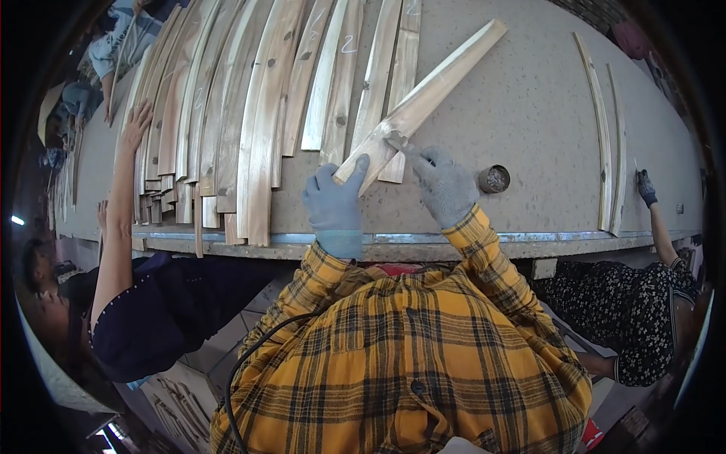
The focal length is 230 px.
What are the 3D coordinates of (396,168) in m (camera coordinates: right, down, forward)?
(0.061, -0.118, 0.450)

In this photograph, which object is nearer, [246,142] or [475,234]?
[475,234]

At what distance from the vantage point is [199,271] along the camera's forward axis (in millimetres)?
554

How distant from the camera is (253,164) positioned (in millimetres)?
445

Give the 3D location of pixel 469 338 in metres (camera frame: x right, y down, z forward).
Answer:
(0.098, 0.104, 0.186)

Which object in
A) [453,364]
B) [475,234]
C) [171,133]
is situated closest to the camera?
[453,364]

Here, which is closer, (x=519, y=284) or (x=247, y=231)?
(x=519, y=284)

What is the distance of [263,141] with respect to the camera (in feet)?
1.435

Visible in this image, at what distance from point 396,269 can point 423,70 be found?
0.447 m

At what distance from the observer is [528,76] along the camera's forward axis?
0.396m

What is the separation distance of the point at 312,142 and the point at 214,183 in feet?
0.794

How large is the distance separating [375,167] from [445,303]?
0.689ft

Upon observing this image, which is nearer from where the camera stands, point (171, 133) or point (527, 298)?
point (527, 298)

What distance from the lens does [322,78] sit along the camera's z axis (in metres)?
0.445

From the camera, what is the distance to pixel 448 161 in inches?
11.17

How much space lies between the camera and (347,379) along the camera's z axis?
0.159m

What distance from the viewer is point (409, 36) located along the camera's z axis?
406 millimetres

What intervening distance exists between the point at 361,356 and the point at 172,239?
72.4 centimetres

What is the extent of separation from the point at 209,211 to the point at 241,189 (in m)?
0.106

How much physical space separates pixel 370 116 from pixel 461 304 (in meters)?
0.395

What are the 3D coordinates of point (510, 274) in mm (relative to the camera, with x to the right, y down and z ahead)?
(223, 71, 303)

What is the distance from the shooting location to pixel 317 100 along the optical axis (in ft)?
1.481

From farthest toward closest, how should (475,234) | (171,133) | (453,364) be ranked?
(171,133)
(475,234)
(453,364)
